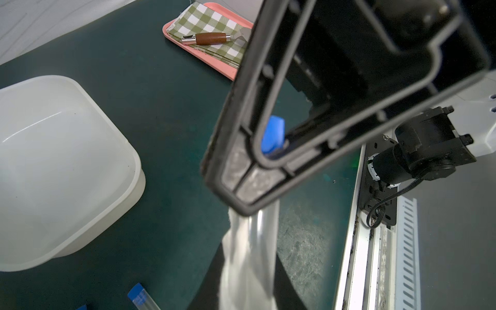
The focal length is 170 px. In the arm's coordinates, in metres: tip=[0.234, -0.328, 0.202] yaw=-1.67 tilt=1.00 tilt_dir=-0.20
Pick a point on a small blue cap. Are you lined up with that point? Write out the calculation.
Small blue cap: at (137, 289)
Spot straight below the gripper: (225, 253)
Offset right in the image ≈ -0.110 m
Offset up in the image ≈ -0.039 m
Image right, in the arm's axes = (cos(yaw), sin(yaw)) = (cos(-1.67), sin(-1.67)) = (-0.099, -0.995)
Image up, in the arm's axes = (-sin(yaw), cos(yaw)) = (0.995, -0.099)
Move = offset right · image right + offset up · image up = -0.110 · (-0.099, -0.995) + (-0.039) · (0.995, -0.099) = (-0.028, 0.113) m
Target = tip + move = (0.234, -0.328) + (-0.028, 0.113) = (0.206, -0.215) m
Distance to move = √((-0.028)² + 0.113²) = 0.116 m
Lined up (within 0.02 m)? 0.116 ≥ 0.02, so no
